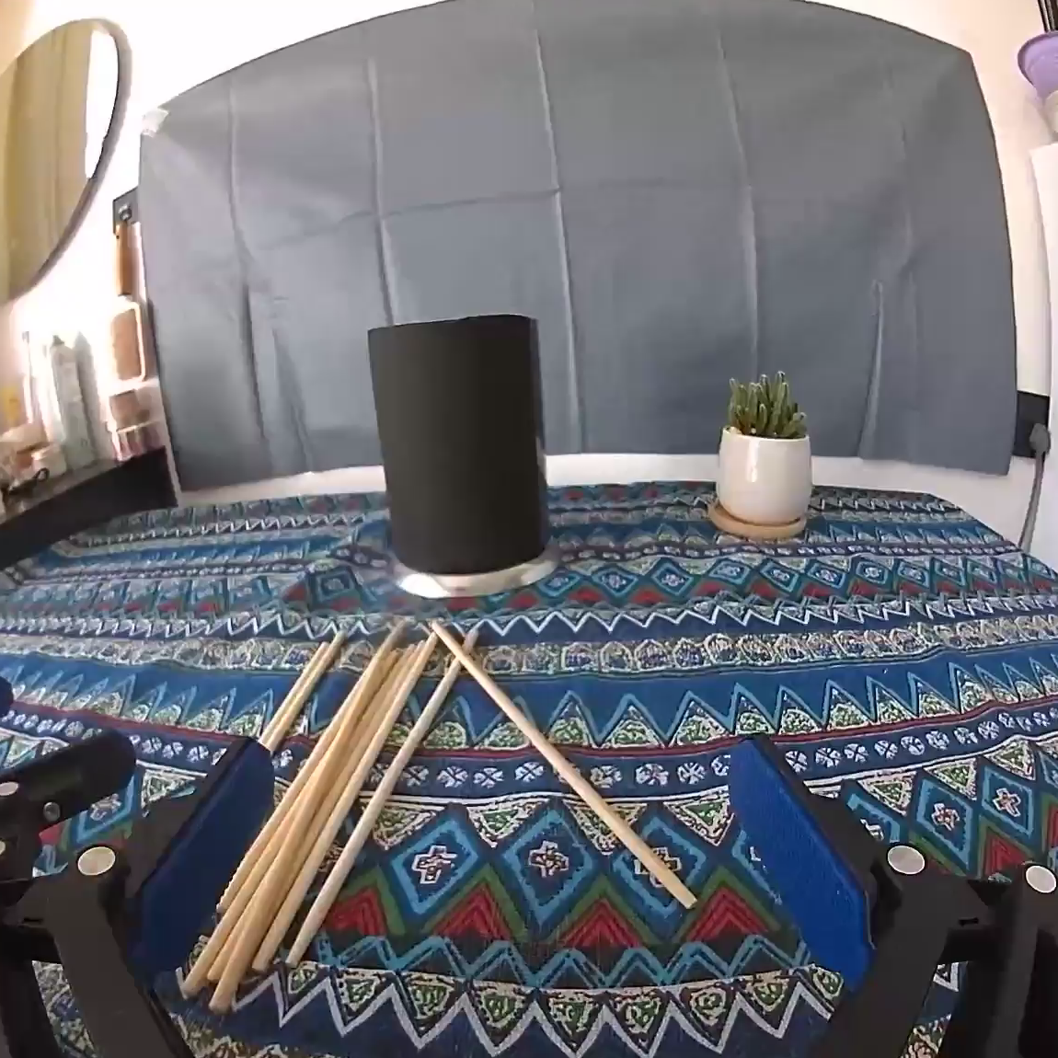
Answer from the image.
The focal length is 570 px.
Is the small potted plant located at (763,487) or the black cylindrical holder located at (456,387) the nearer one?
The black cylindrical holder.
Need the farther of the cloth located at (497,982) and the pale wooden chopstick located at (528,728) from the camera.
The pale wooden chopstick.
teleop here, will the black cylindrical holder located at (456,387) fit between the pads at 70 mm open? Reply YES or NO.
NO.
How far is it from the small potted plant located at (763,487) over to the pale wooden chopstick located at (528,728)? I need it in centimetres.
27.8 cm.
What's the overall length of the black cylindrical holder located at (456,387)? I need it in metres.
0.160 m.
